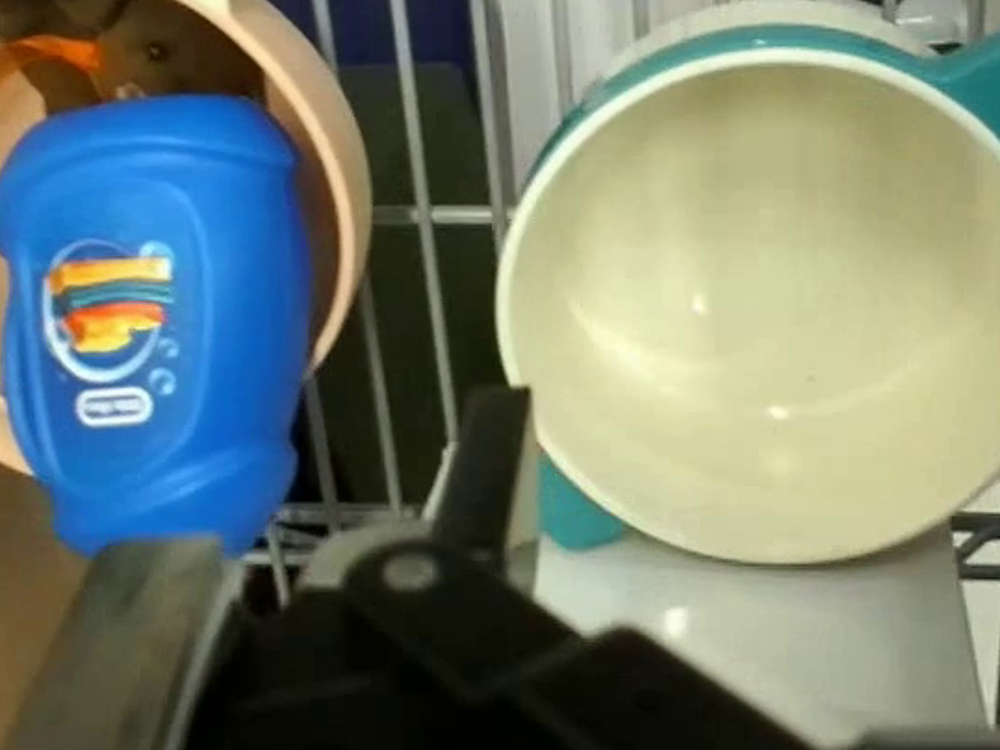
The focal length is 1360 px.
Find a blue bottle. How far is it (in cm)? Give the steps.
Location: (145, 234)
Endpoints: (4, 347), (308, 313)
Size in the image = √((308 − 4)² + (347 − 313)²) = 306 px
Physical size ≈ 6.8 cm
Distance from the camera = focal length × physical size ÷ size in the image = 1360 × 6.8 ÷ 306 = 30.2 cm
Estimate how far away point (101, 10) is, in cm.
30.1
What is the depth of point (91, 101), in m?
0.317
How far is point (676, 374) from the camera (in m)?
0.340
